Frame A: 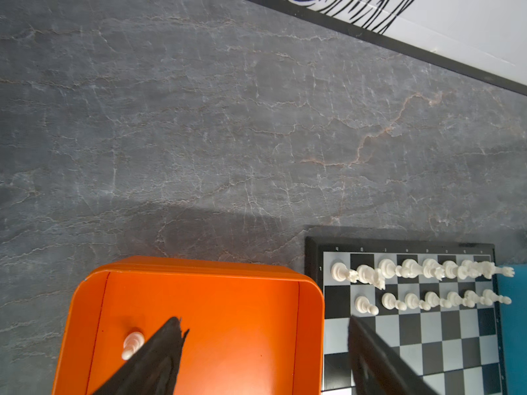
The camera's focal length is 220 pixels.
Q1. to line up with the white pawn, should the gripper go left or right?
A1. Right.

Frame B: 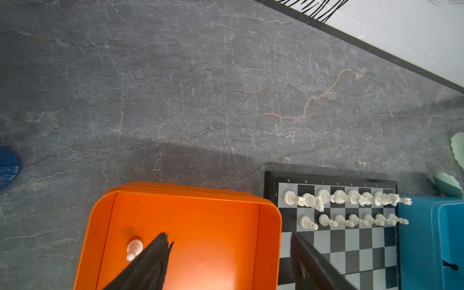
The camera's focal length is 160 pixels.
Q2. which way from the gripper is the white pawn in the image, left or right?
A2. Left.

